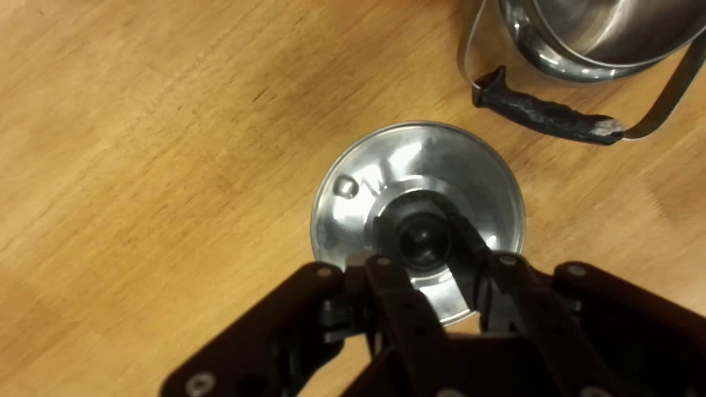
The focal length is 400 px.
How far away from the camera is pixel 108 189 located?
25.1cm

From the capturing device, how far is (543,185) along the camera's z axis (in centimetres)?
26.9

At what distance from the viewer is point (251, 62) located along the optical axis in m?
0.24

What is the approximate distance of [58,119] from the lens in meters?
0.24

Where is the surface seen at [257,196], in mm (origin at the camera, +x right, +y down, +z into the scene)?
(-62, -3, 258)

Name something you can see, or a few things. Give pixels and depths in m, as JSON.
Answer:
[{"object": "tea pot", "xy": [562, 65], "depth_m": 0.189}, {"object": "black knob", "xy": [424, 241], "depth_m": 0.168}]

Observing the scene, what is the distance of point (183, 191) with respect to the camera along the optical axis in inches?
10.01

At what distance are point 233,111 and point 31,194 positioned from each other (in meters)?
0.14

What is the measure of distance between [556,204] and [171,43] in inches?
10.32

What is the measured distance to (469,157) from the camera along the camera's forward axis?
175 millimetres

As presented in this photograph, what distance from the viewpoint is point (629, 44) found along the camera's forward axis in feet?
0.71

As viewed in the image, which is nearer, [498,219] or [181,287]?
[498,219]

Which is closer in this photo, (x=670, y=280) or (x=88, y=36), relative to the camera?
(x=88, y=36)

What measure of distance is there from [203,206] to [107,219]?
2.40 inches

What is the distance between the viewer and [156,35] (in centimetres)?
23.0

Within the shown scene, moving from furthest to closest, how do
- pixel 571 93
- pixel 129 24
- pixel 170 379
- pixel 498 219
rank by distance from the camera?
pixel 571 93 > pixel 129 24 > pixel 498 219 > pixel 170 379

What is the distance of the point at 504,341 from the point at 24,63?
28.2cm

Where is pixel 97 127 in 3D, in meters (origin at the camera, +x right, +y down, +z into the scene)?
(-0.153, -0.044, 0.241)
